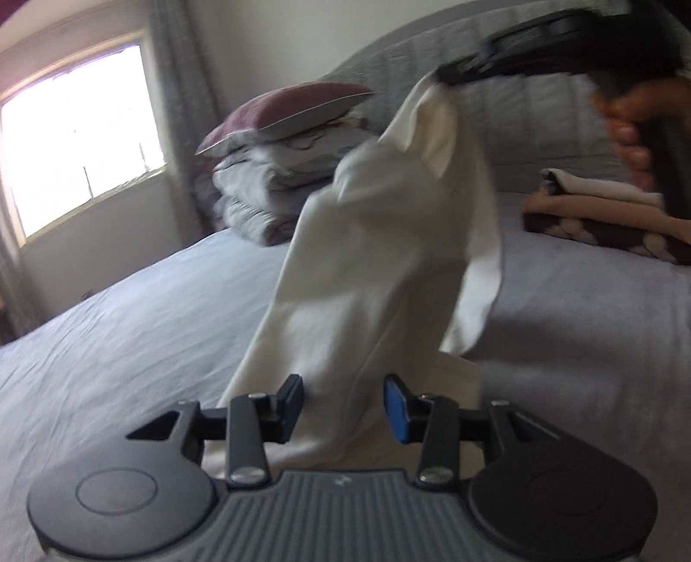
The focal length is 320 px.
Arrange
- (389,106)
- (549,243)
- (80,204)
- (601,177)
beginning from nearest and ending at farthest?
(549,243), (601,177), (389,106), (80,204)

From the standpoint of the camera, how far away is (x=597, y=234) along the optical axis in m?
0.421

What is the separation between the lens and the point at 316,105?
0.768 meters

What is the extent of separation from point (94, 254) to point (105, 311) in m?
1.515

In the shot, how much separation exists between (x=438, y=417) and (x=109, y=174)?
274.7 centimetres

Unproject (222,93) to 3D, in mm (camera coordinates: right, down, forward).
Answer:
(-939, -1646, 2003)

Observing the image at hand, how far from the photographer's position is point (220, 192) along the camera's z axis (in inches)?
77.98

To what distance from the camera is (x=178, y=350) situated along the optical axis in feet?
1.582

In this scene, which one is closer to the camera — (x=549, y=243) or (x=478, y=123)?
(x=549, y=243)

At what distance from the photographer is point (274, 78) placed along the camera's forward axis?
1.693 meters

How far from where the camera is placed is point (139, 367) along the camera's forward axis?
1.509ft

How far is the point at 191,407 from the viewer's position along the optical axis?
89 mm

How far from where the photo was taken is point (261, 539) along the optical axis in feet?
0.140

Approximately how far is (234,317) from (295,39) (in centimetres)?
172.7

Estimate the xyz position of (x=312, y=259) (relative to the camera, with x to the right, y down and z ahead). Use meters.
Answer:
(-0.017, -0.025, 0.179)

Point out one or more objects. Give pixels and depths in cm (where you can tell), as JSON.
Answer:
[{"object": "grey padded headboard", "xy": [540, 121], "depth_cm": 63.2}, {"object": "bed", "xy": [130, 329], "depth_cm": 63.5}, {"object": "cream-white garment", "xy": [380, 260]}]

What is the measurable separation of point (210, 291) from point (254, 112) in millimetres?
495

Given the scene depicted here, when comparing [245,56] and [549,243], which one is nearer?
[549,243]
